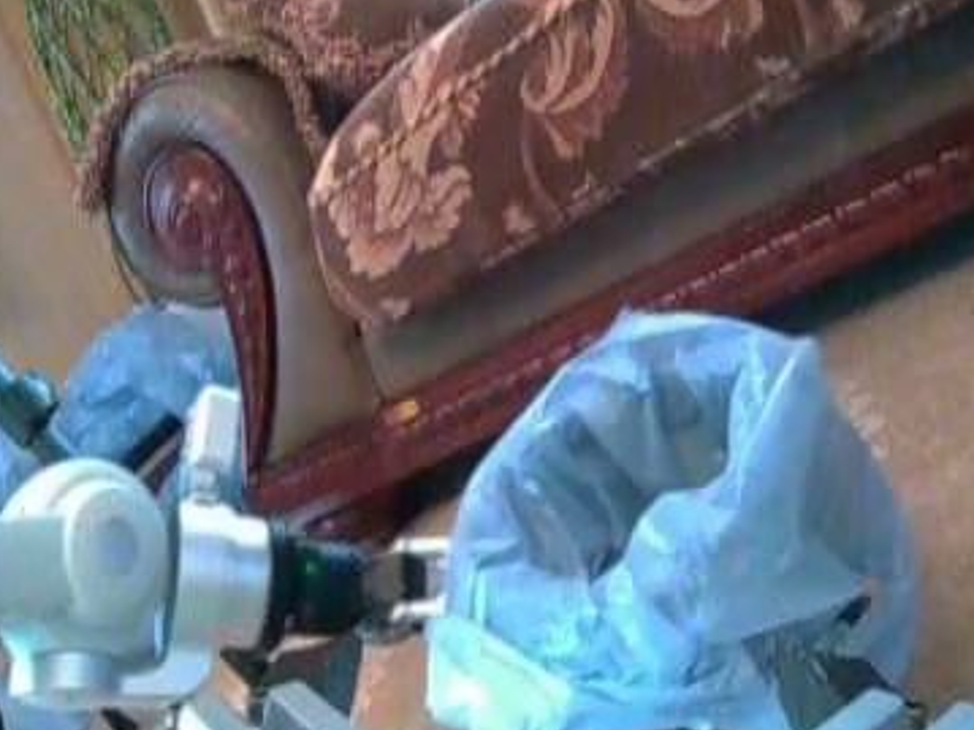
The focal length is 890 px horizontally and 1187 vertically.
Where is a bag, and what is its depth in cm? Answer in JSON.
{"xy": [679, 508], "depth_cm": 44.1}
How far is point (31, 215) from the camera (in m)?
2.71
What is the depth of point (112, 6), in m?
2.12
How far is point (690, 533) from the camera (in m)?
0.43
